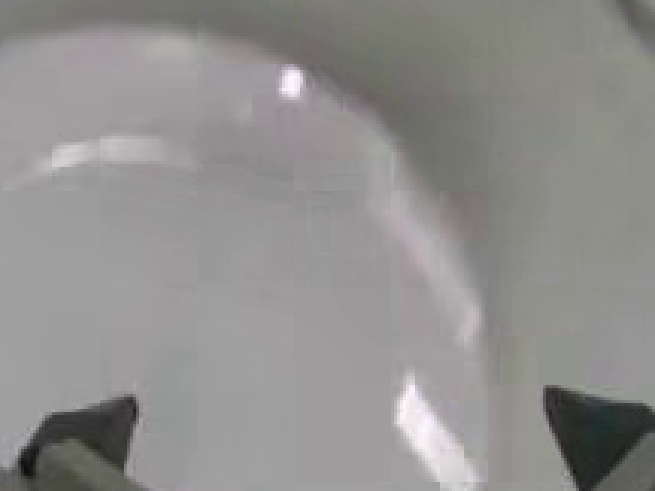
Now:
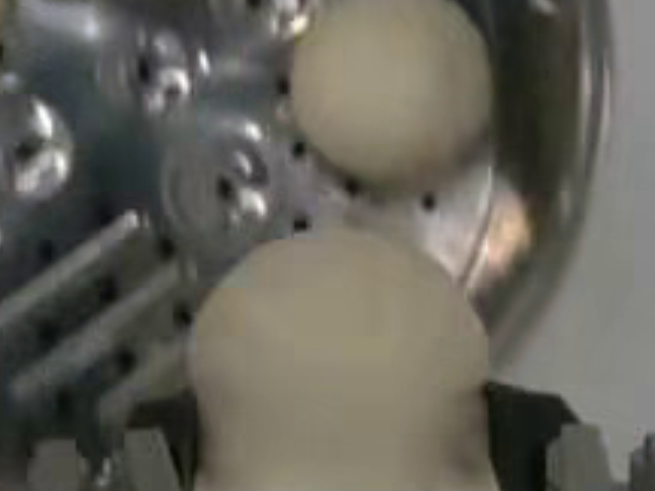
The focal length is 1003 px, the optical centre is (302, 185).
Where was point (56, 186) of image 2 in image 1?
out of view
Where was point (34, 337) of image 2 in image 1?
out of view
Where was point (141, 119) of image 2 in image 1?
out of view
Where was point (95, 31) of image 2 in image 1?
out of view
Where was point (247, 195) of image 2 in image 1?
out of view
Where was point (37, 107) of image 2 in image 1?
out of view
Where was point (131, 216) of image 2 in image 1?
out of view
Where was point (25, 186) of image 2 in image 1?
out of view
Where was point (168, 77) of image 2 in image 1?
out of view
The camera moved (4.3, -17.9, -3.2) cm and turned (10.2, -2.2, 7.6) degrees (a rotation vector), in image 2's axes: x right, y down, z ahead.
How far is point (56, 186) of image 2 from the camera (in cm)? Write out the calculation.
In image 1: out of view, so can't triangulate
Depth by eye ≈ 34.9 cm
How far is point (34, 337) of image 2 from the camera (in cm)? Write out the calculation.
In image 1: out of view, so can't triangulate
Depth by eye ≈ 34.0 cm
